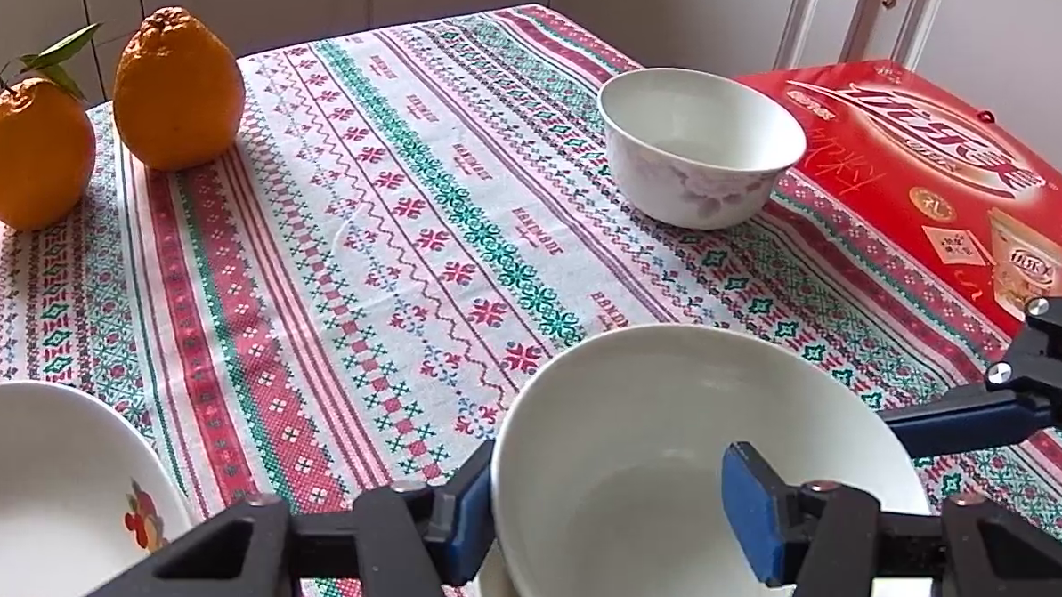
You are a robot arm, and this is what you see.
Input: Exceeds 2 inches in width: the white bowl @ (715, 176)?
A) No
B) Yes
Output: B
Input: Looking at this photo, what's the depth of the white bowl @ (715, 176)?
A) 11.9 inches
B) 5.8 inches
C) 2.8 inches
Output: A
Input: Tell which is farther away: the red drink box @ (922, 165) or the orange @ (175, 80).
A) the orange
B) the red drink box
Output: B
